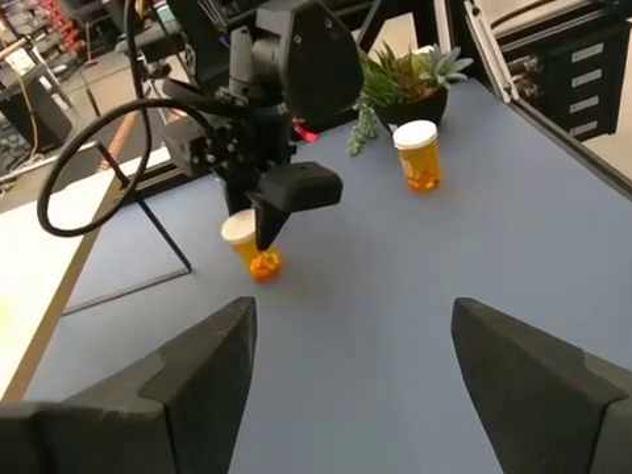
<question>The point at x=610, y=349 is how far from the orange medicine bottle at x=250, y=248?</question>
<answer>30.8 centimetres</answer>
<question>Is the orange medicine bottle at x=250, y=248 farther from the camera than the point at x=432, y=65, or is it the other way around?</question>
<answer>The point at x=432, y=65</answer>
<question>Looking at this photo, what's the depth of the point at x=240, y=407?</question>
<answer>9.0 centimetres</answer>
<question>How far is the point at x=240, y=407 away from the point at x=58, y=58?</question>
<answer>485.6 centimetres</answer>
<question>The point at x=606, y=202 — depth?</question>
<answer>37.7 centimetres</answer>
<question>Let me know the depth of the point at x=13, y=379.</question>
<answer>24.0 centimetres</answer>
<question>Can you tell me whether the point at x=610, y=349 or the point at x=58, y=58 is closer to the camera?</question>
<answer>The point at x=610, y=349</answer>
